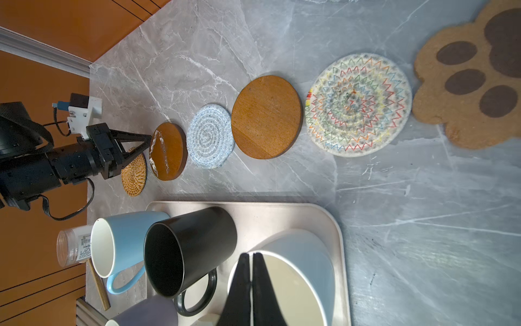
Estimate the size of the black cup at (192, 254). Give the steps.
Actual size ≈ 12.9 cm
Opposite edges: (181, 215), (206, 305)
Size in the image = √((206 − 181)² + (305 − 215)²) = 93 px
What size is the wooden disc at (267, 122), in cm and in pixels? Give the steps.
Actual size ≈ 10.7 cm
Opposite edges: (267, 75), (267, 158)
Size in the image = 158 − 75 = 83 px
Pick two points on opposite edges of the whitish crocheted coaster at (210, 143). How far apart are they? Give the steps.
Actual size ≈ 10.4 cm
Opposite edges: (204, 106), (214, 168)
Size in the image = √((214 − 204)² + (168 − 106)²) = 63 px
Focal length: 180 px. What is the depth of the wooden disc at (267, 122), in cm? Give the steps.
Distance = focal length × actual size ÷ size in the image = 180 × 10.7 ÷ 83 = 23.2 cm
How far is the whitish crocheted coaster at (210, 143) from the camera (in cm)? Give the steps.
Distance = focal length × actual size ÷ size in the image = 180 × 10.4 ÷ 63 = 29.7 cm
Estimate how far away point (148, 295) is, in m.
0.38
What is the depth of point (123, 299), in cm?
44.5
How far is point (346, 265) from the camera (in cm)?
20.4
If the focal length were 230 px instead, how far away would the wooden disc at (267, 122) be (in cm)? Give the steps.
Distance = focal length × actual size ÷ size in the image = 230 × 10.7 ÷ 83 = 29.7 cm
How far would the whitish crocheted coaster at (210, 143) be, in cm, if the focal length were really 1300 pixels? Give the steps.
Distance = focal length × actual size ÷ size in the image = 1300 × 10.4 ÷ 63 = 214.6 cm
